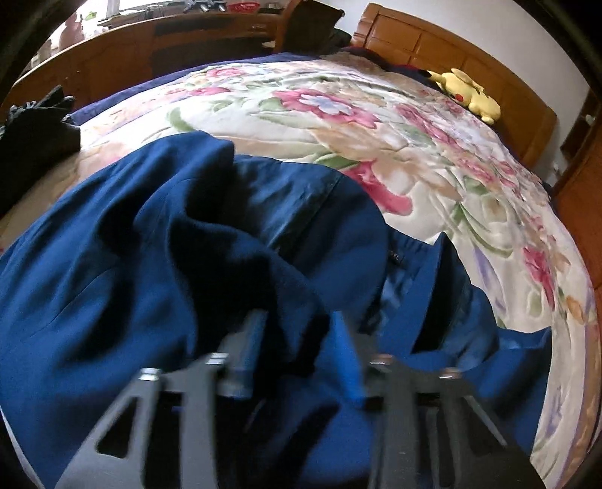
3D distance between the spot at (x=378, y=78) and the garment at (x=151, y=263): 1090mm.
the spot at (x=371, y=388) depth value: 61mm.
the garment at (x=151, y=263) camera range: 129mm.
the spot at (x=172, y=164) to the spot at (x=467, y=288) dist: 286mm.
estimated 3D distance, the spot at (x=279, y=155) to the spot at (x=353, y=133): 156mm.
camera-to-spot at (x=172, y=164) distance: 175mm.
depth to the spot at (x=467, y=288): 169mm.
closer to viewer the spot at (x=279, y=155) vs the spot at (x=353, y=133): The spot at (x=279, y=155).
